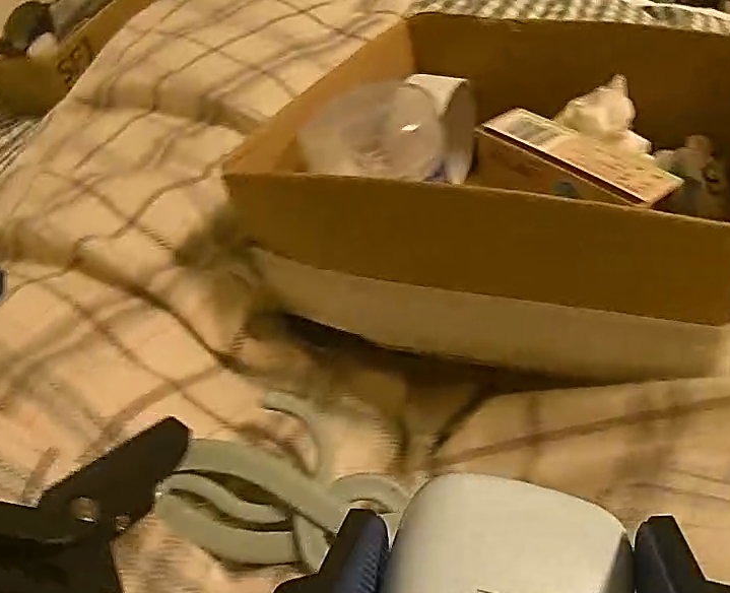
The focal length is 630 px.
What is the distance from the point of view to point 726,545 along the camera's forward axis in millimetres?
136

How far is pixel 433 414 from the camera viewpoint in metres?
0.276

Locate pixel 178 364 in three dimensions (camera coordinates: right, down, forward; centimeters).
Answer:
(-8.8, 2.9, 28.2)

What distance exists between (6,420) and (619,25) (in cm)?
35.7

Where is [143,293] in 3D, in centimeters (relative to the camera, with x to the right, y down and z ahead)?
(-10.9, -0.3, 29.3)

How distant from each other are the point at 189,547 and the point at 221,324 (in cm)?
11.1

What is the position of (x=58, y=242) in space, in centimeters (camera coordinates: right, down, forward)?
(-16.6, -3.2, 30.8)

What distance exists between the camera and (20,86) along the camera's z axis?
24.84 inches

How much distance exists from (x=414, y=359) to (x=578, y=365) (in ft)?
0.282

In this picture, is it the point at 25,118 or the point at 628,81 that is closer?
the point at 628,81

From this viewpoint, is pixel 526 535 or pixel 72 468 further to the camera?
pixel 72 468

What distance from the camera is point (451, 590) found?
0.098 metres

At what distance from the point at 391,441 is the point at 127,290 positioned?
5.85 inches

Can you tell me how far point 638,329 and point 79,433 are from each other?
0.221m

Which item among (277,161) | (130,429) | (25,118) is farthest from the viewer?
(25,118)

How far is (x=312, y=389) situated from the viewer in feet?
0.947

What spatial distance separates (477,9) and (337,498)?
455mm

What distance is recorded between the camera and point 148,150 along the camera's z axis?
39.4cm

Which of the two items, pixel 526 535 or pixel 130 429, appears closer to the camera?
pixel 526 535

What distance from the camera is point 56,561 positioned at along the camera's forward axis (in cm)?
11.9

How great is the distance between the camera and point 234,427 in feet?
0.850

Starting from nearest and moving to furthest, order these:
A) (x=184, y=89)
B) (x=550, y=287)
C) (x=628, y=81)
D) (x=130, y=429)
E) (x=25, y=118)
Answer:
(x=550, y=287), (x=130, y=429), (x=628, y=81), (x=184, y=89), (x=25, y=118)

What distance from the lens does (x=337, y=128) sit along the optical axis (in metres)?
0.281
